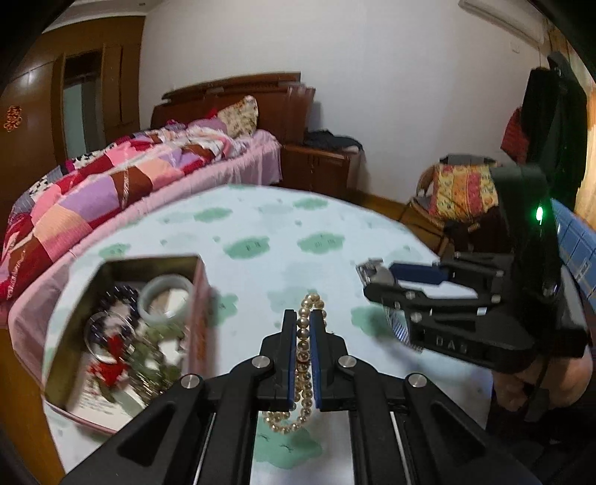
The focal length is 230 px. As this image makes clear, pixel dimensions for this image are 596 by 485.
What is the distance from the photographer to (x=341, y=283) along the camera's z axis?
278 mm

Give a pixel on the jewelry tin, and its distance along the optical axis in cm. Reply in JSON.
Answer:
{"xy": [112, 321], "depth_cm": 19.1}

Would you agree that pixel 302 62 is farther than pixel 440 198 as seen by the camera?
Yes

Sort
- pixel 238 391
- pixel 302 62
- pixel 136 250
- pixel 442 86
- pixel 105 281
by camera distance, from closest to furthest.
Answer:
pixel 238 391, pixel 105 281, pixel 136 250, pixel 442 86, pixel 302 62

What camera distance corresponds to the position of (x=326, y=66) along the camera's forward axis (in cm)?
137.1

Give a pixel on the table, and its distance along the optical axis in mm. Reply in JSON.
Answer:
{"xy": [261, 231], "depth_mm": 353}

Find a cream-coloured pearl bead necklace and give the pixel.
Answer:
(302,358)

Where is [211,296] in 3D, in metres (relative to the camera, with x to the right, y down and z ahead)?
(-0.104, 0.045, 0.250)

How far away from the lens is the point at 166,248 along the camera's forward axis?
1.008 feet

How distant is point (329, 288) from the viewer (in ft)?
0.89

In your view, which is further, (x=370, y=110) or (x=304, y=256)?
(x=370, y=110)

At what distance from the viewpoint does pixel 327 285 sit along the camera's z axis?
27.4cm

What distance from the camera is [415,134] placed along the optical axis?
4.795ft

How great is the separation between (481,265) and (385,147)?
1.80 m

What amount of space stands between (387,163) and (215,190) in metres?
1.65

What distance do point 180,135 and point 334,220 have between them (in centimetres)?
148.5

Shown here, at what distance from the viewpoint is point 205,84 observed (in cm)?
165.2

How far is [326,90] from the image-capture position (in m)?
1.50

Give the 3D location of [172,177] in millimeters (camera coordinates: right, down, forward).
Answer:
(-602, -375, 912)

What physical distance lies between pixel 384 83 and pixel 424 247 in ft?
5.59
